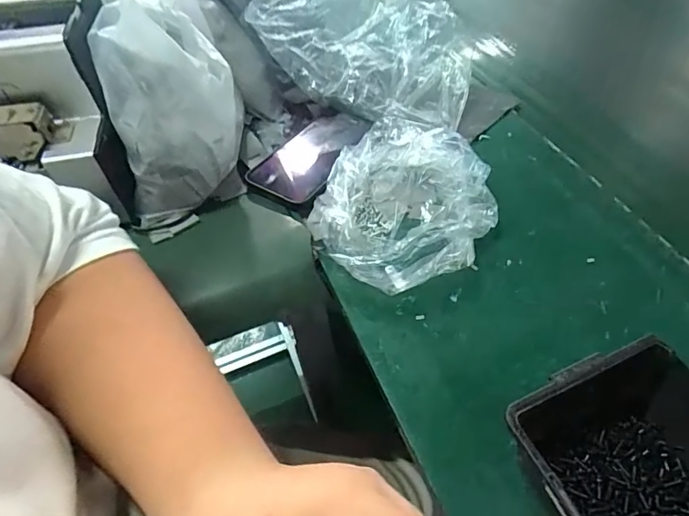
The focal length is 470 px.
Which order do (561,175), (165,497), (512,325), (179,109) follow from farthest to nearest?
(561,175), (179,109), (512,325), (165,497)

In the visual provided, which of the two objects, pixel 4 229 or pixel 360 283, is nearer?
pixel 4 229

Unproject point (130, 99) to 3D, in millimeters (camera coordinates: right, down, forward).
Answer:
(-171, -127, 396)

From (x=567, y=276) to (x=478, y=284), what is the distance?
0.246 ft

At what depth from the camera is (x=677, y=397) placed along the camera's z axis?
11.15 inches

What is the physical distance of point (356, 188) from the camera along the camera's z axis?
42.9cm

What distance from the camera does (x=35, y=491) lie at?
0.685ft

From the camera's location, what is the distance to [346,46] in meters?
0.568

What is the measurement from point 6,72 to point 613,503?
526 millimetres

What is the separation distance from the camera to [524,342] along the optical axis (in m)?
0.347

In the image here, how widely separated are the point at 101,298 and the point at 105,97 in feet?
0.667

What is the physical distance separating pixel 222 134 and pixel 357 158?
0.409 feet

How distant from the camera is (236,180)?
468 millimetres

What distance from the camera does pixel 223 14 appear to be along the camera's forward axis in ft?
1.745

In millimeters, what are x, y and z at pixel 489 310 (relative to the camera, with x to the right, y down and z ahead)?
(117, 42, 372)

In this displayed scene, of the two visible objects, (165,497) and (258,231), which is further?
(258,231)

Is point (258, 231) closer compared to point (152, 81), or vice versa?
point (152, 81)

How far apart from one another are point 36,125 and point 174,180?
10.5 centimetres

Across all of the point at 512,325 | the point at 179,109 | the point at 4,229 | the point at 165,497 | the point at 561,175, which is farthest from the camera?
the point at 561,175

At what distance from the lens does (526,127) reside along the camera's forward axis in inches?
20.65

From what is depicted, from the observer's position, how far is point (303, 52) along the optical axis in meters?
0.541

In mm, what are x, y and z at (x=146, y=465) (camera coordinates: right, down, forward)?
(-96, 102, 241)

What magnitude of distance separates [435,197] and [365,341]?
0.499 ft
